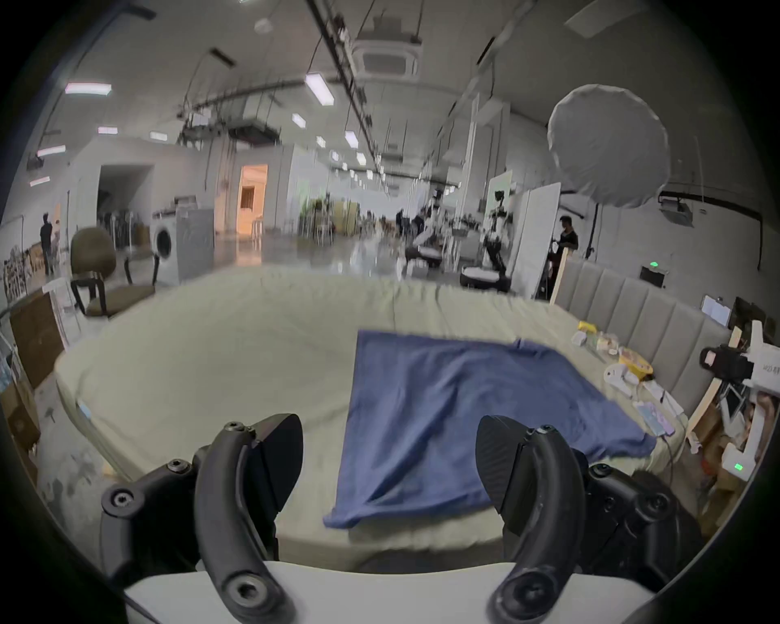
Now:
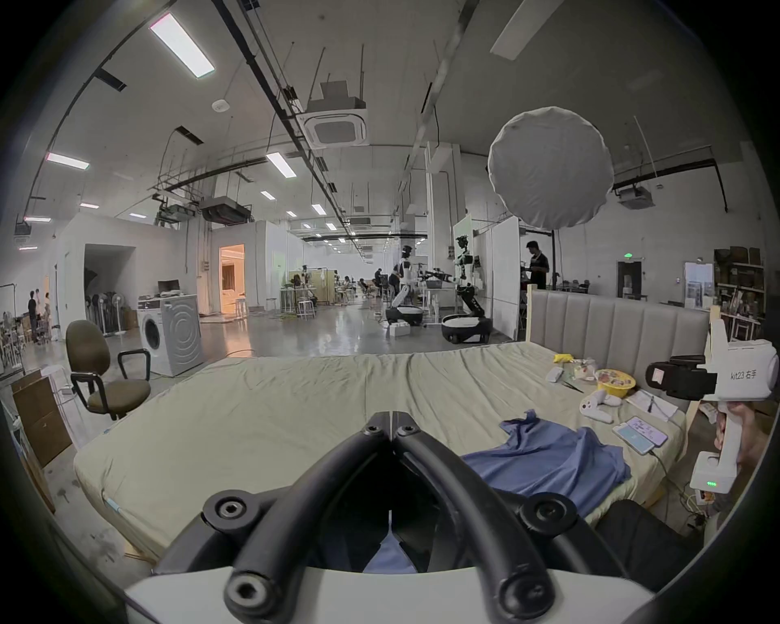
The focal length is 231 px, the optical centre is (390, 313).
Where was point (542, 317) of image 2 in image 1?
[572, 283]
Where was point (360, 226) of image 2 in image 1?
[391, 163]
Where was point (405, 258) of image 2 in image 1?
[435, 201]
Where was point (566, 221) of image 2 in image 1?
[614, 199]
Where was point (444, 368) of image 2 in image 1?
[473, 303]
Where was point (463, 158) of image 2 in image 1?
[512, 117]
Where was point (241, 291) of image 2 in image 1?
[259, 213]
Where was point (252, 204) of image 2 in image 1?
[282, 127]
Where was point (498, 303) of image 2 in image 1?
[520, 265]
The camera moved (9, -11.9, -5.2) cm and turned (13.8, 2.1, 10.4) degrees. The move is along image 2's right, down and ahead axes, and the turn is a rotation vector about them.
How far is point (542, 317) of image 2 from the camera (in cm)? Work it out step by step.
Same point in image 1: (572, 283)
Lens distortion: too large to triangulate
Estimated depth ≈ 121.9 cm
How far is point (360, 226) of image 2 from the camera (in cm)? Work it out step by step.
Same point in image 1: (391, 163)
Lens distortion: too large to triangulate
Estimated depth ≈ 774.4 cm
